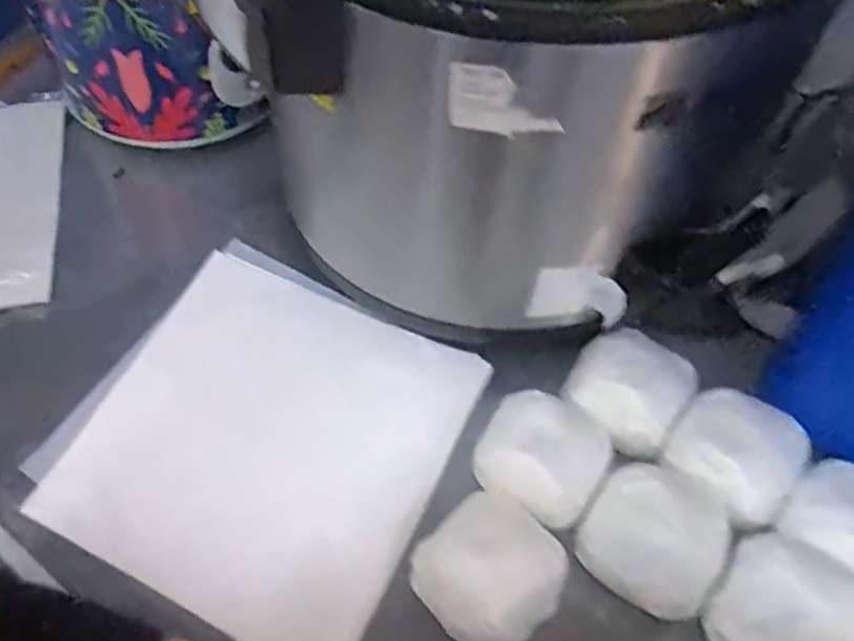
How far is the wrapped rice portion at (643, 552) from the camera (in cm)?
47.4
